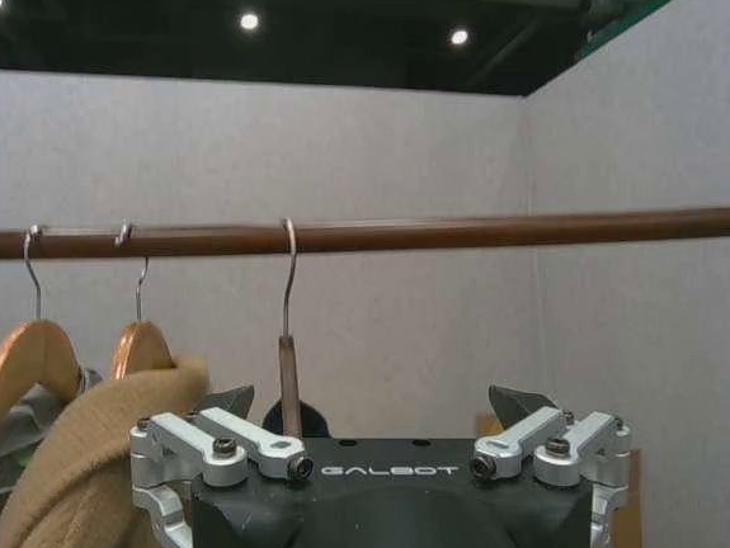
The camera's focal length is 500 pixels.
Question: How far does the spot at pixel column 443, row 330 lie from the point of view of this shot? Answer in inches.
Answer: Around 56.8in.

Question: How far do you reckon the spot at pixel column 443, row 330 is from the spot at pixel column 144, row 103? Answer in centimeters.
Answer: Around 100.5cm.

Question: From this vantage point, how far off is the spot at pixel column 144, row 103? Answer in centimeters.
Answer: Around 123.7cm.

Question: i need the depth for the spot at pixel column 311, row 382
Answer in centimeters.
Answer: Around 136.1cm.

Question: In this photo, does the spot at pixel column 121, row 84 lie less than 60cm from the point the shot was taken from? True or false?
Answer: False.

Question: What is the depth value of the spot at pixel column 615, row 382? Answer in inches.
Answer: Around 49.4in.

